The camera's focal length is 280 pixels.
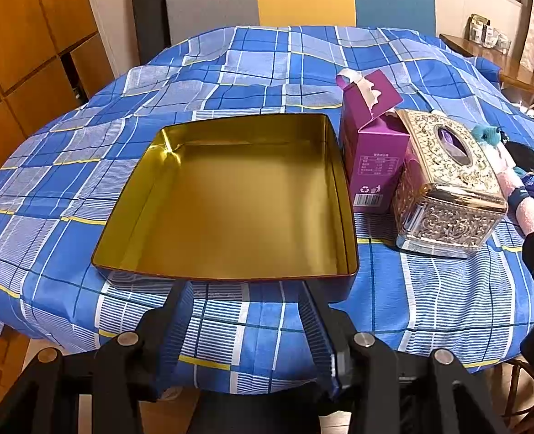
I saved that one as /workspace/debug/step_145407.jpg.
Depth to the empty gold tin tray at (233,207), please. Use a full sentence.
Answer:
The range from the camera to the empty gold tin tray at (233,207) is 366 millimeters.
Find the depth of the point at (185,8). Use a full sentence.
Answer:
From where the picture was taken, the point at (185,8) is about 869 millimeters away.
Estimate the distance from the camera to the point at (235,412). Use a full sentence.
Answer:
The camera is separated from the point at (235,412) by 266 millimeters.
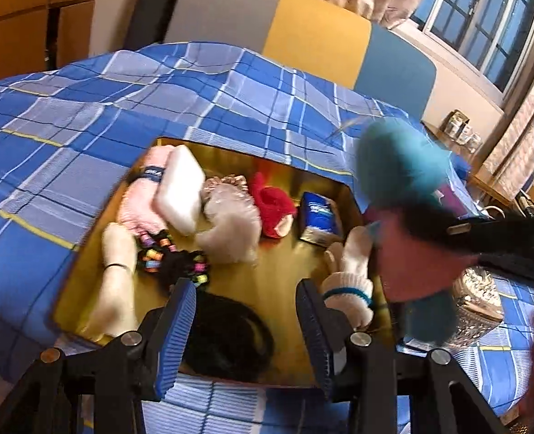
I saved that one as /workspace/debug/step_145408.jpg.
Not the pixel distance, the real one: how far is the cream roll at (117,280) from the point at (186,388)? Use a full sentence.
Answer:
Between the cream roll at (117,280) and the point at (186,388), the distance is 103 millimeters.
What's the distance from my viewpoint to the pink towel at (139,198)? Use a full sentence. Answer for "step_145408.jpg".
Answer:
The pink towel at (139,198) appears at a camera distance of 264 millimeters.
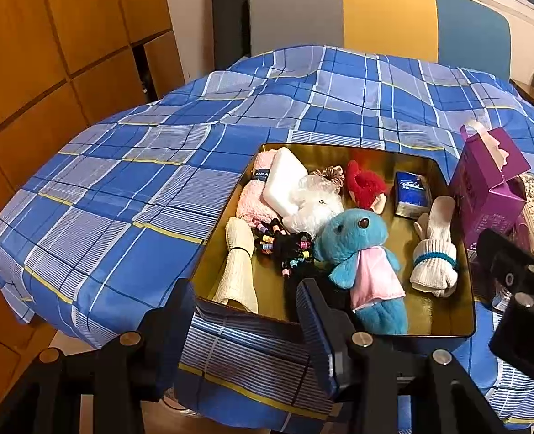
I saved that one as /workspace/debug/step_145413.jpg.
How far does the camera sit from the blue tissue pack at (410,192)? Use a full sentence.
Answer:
From the viewpoint of this photo, the blue tissue pack at (410,192) is 348 millimeters away.
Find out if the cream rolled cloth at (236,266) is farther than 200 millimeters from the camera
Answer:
yes
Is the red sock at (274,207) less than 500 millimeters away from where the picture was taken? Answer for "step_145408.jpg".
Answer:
yes
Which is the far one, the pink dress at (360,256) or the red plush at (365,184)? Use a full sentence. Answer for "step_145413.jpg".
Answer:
From the camera's viewpoint, the farther of the pink dress at (360,256) and the red plush at (365,184) is the red plush.
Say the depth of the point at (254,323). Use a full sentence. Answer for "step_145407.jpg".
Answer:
Along the camera's viewing axis, the point at (254,323) is 265 millimeters out.
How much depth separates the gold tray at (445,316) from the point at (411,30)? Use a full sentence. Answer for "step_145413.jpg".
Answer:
The point at (411,30) sits deeper in the scene than the gold tray at (445,316), by 535 millimeters.
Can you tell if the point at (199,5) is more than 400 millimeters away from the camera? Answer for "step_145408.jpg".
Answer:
yes
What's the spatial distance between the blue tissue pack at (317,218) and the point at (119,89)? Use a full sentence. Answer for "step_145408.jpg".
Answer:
A string stretched from the blue tissue pack at (317,218) to the point at (119,89) would measure 504 millimeters.
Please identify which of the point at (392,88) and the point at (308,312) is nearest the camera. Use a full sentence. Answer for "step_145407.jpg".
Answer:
The point at (392,88) and the point at (308,312) differ in depth, and the closer of them is the point at (308,312).
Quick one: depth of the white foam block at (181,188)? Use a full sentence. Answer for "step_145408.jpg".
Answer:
The range from the camera to the white foam block at (181,188) is 284 millimeters.
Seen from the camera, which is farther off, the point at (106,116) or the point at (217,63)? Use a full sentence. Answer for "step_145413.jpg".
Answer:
Checking the point at (106,116) against the point at (217,63), the farther from the camera turns out to be the point at (217,63).
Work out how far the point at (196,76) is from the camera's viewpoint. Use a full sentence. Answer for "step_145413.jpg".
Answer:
The distance from the camera to the point at (196,76) is 1423 millimeters.
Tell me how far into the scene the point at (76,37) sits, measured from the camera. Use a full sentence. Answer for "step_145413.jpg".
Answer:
The depth of the point at (76,37) is 663 millimeters.
